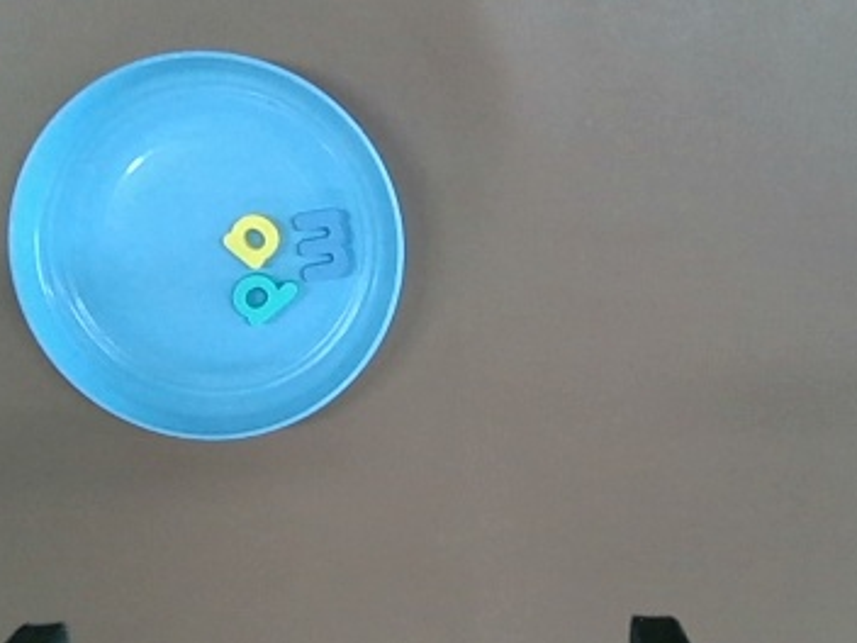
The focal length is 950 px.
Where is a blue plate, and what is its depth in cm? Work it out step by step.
Pixel: (208, 247)
Endpoints: (10, 244), (402, 244)
Size in the image = 402 − 10 = 392 px
Actual size ≈ 19.6 cm
Distance = focal length × actual size ÷ size in the image = 950 × 19.6 ÷ 392 = 47.5 cm
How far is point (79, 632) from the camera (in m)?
0.536
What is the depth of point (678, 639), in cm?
14.0
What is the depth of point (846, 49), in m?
0.495
